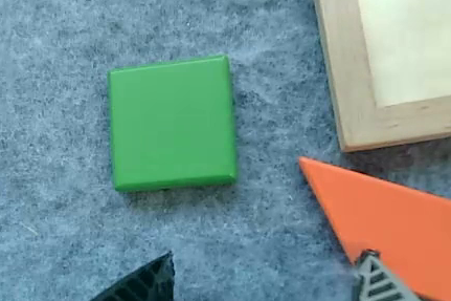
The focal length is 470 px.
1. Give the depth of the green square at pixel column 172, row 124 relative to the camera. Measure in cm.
12.9
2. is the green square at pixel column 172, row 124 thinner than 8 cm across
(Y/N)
Y
